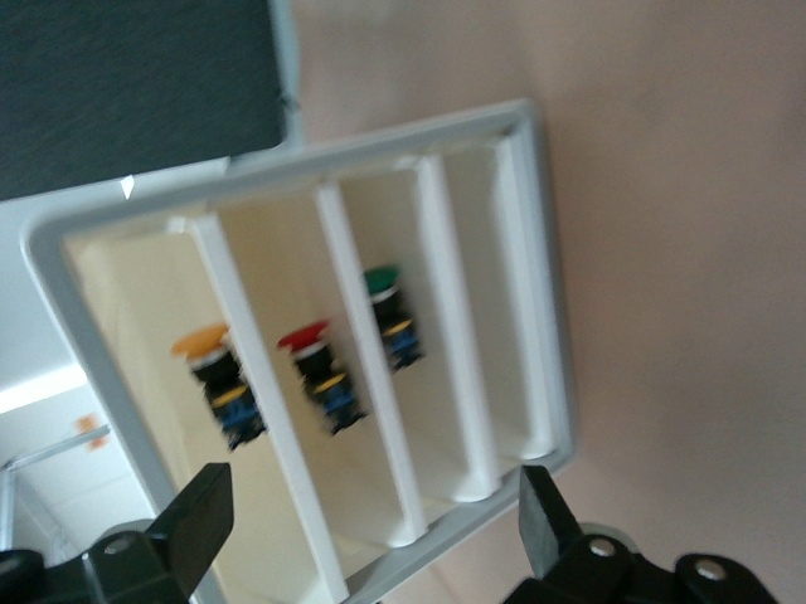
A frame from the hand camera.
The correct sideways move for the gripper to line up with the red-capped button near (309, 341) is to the left.
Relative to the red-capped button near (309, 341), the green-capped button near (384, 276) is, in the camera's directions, 5cm right, 5cm up and 3cm forward.
